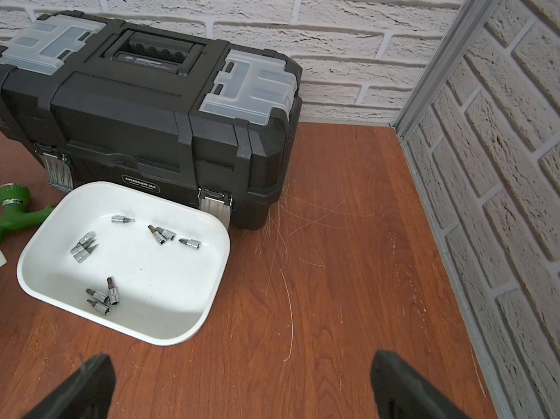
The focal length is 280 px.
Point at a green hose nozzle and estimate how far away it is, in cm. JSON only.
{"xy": [16, 220], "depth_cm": 40.7}
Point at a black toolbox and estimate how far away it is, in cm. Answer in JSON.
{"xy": [163, 112], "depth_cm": 31.6}
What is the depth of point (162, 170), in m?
0.357
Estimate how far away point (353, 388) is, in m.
0.337
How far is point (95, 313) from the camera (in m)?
0.362
